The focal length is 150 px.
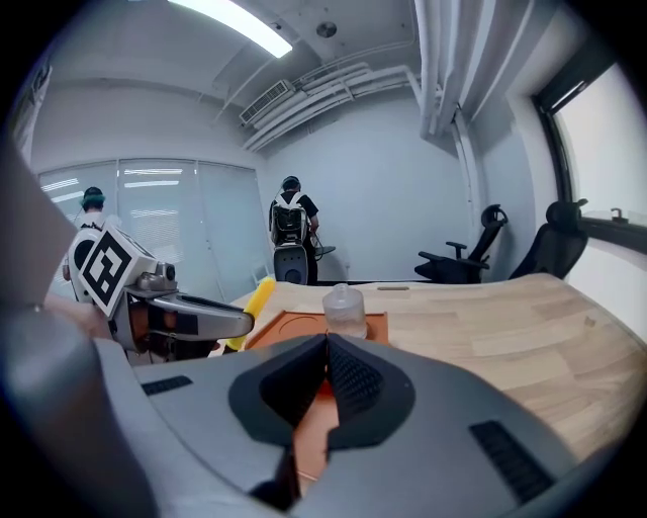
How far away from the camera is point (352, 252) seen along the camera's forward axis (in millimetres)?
2286

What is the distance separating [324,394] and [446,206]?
2168 millimetres

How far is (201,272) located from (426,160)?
3220mm

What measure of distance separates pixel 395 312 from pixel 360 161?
2.125m

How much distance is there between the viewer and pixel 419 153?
1.519m

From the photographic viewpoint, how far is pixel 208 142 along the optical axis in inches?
64.68

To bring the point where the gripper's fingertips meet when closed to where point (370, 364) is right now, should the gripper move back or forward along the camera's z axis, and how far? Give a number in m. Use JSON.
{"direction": "back", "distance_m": 0.037}

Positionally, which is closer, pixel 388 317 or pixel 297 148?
pixel 388 317

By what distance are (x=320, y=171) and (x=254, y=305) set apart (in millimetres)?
2455

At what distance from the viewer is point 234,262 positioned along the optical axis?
83.22 inches

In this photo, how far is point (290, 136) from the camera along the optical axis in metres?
2.242

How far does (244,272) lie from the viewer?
2.255 metres

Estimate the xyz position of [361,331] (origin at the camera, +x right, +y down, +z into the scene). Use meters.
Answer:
(0.058, 0.118, 0.230)

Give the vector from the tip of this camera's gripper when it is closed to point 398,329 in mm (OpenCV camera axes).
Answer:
(181, 116, 218)

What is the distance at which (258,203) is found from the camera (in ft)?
8.251

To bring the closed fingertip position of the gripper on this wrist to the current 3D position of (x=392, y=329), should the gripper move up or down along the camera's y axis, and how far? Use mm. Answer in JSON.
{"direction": "down", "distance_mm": 117}

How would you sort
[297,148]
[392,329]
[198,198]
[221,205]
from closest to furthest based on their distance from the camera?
[392,329] < [198,198] < [221,205] < [297,148]

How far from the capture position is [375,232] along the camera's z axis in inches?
80.52

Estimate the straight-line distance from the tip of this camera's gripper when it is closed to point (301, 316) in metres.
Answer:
0.252

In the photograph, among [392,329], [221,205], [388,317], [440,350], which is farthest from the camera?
[221,205]

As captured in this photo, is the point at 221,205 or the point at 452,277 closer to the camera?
the point at 452,277

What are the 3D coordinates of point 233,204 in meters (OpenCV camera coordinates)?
(-1.449, -0.835, 2.111)

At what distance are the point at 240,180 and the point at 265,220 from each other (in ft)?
2.674

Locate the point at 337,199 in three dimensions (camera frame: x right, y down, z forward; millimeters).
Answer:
(171, -864, 2177)

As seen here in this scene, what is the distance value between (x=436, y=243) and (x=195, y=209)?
10.439ft

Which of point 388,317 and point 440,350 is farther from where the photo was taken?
point 388,317

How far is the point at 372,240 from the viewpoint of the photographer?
2.093m
